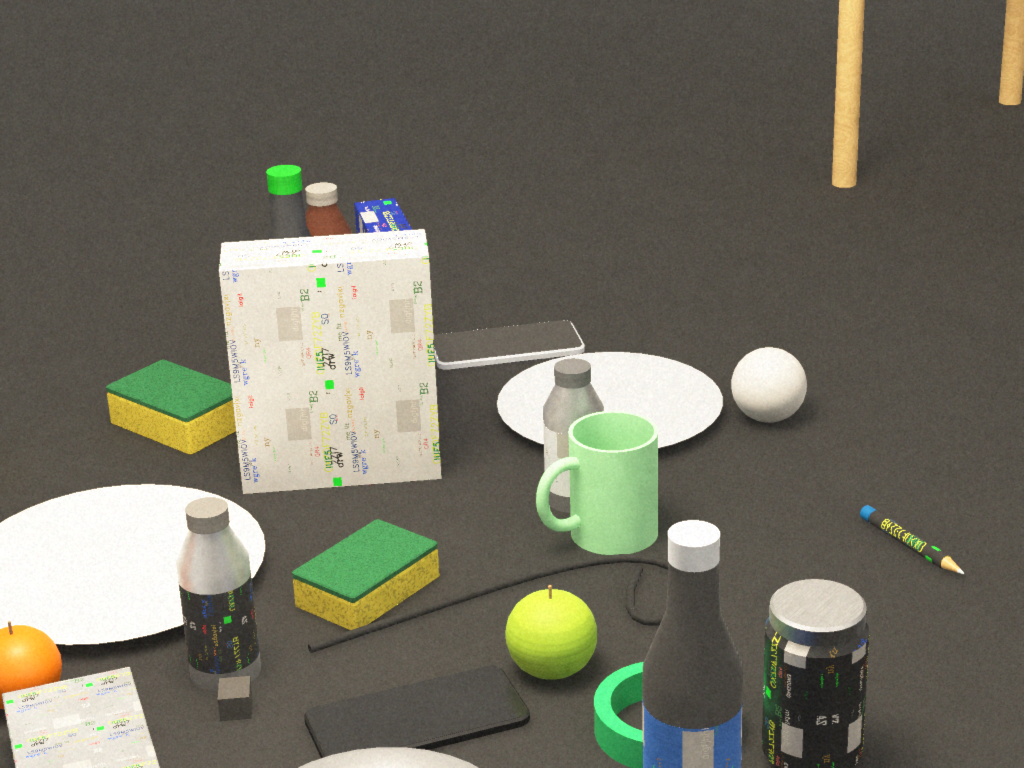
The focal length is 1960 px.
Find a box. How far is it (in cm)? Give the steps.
Location: (331, 360)
Opposite edges: (321, 236), (340, 486)
Size in the image = √((340 - 321)² + (486 - 236)²) = 251 px
True size ≈ 21.5 cm
Distance = focal length × true size / size in the image = 1960 × 21.5 / 251 = 167.9 cm
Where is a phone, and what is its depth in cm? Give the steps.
Location: (420, 714)
Opposite edges: (314, 741), (517, 693)
Size in the image = √((517 - 314)² + (741 - 693)²) = 209 px
True size ≈ 14.6 cm
Distance = focal length × true size / size in the image = 1960 × 14.6 / 209 = 136.9 cm
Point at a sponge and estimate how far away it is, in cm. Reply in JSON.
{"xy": [173, 406], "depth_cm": 173.6}
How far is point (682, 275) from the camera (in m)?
2.061
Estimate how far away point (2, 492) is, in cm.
168.6
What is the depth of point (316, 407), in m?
1.638
